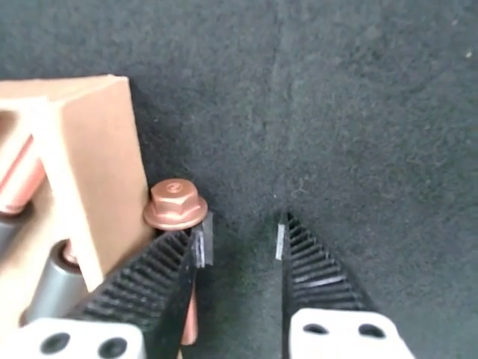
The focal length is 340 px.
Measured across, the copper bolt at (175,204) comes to 2 cm.
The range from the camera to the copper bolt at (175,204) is 12 cm.
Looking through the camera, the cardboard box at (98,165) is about 10 cm away.
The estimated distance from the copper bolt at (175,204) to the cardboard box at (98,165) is 3 cm.
